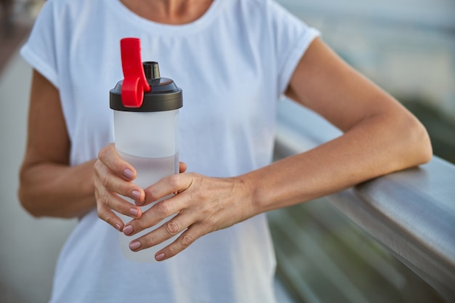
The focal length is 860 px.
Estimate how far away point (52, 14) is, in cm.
140.9
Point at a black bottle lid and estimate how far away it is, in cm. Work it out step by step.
Position in the image: (152, 97)
Edges: (109, 98), (181, 89)
Apparent span = √((181 − 109)² + (98 − 89)²) = 73 px
Actual span ≈ 8.7 cm
Distance from the camera = focal length × actual span / apparent span = 860 × 8.7 / 73 = 102.5 cm
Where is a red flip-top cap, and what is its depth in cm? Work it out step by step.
Position in the image: (132, 73)
Edges: (130, 38), (135, 107)
Apparent span = √((135 − 130)² + (107 − 38)²) = 69 px
Actual span ≈ 8.1 cm
Distance from the camera = focal length × actual span / apparent span = 860 × 8.1 / 69 = 101.0 cm
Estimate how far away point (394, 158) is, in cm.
128.4
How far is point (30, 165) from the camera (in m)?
1.456
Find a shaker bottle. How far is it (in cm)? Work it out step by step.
Position in the image: (145, 129)
Edges: (138, 40), (149, 260)
Apparent span = √((149 − 138)² + (260 − 40)²) = 220 px
Actual span ≈ 27.1 cm
Distance from the camera = focal length × actual span / apparent span = 860 × 27.1 / 220 = 105.9 cm
